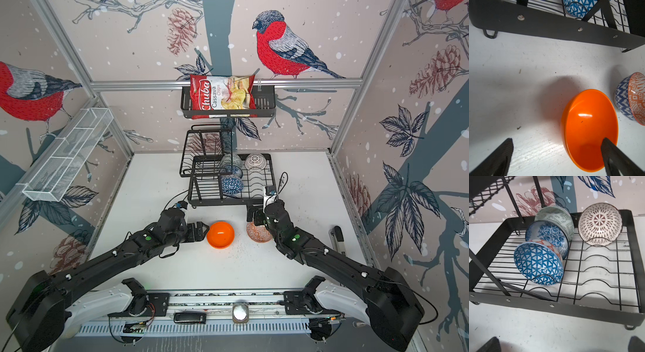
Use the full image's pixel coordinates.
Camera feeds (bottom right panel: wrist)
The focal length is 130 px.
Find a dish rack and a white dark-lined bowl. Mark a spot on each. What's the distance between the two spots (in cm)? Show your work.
Dish rack: at (580, 309), depth ~ 22.0 cm
White dark-lined bowl: at (600, 223), depth ~ 38.3 cm
Difference in the image plane ~ 20.3 cm
Depth difference = 38.3 - 22.0 = 16.3 cm
Total distance = sqrt(difference in the image plane**2 + depth difference**2) = sqrt(20.3**2 + 16.3**2) = 26.0 cm
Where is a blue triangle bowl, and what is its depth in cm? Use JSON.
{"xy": [538, 264], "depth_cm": 31.1}
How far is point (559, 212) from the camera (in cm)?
34.0
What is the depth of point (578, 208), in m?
0.52
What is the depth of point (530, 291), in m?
0.33
